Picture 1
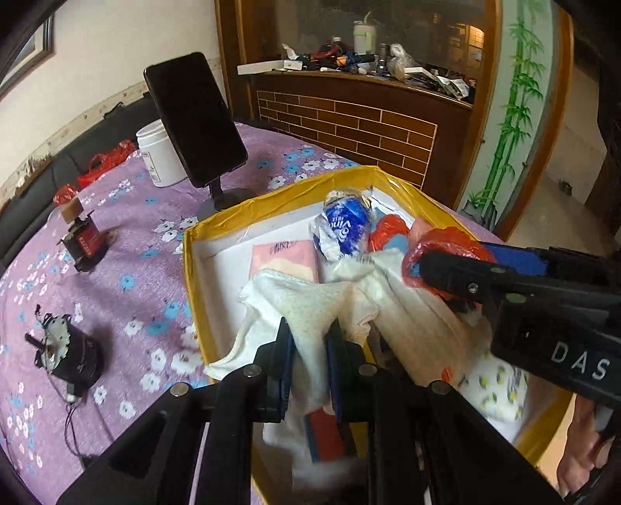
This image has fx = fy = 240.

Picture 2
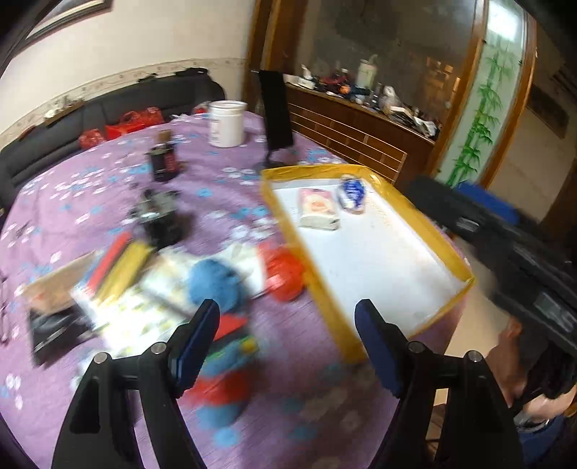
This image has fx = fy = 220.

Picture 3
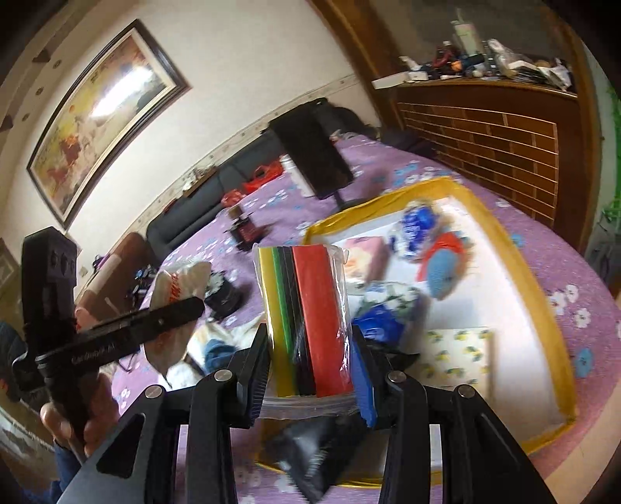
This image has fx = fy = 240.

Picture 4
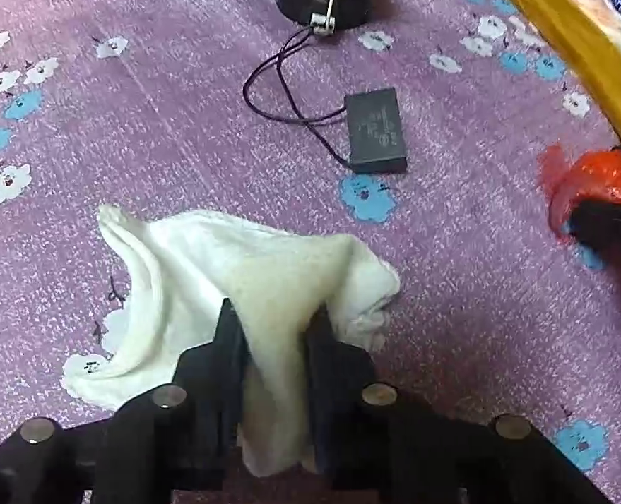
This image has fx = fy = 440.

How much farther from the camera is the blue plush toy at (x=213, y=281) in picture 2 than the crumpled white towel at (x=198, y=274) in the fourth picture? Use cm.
4.3 cm.
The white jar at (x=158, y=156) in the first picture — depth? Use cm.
29.2 cm.
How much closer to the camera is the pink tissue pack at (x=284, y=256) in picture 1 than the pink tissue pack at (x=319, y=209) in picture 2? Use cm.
12.2 cm.
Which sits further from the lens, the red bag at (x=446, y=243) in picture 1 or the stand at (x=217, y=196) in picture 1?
The stand.
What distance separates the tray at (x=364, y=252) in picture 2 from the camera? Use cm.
30.6 cm.
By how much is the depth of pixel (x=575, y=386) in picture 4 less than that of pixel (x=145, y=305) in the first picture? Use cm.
5.3 cm.
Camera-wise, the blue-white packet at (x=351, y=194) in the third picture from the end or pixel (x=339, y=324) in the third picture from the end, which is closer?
Pixel (x=339, y=324) in the third picture from the end.
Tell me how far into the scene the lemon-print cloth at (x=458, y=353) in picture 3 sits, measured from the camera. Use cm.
14.0 cm.
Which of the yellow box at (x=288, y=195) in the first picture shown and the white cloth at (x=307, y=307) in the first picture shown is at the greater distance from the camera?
The yellow box.
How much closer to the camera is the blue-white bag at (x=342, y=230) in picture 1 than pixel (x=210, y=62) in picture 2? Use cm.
104.8 cm.
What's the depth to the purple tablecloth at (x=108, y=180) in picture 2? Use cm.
34.1 cm.
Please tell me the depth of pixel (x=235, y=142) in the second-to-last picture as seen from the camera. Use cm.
157.8 cm.
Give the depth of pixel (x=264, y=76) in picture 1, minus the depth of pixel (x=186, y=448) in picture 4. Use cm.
87.4 cm.
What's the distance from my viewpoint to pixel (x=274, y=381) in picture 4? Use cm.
10.1 cm.
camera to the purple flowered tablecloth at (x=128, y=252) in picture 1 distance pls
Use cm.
24.0 cm.
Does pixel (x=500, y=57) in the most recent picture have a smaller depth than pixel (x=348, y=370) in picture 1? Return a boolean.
False
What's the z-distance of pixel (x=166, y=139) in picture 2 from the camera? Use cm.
32.2 cm.
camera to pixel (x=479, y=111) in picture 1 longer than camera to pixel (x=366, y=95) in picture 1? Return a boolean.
False
